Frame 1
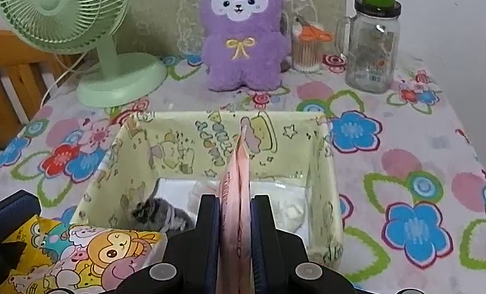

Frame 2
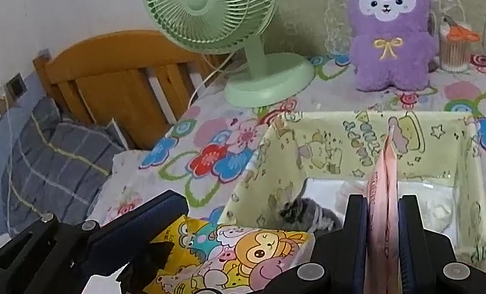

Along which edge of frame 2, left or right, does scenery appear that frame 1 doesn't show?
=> Left.
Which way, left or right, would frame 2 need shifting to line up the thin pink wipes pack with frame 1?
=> Left.
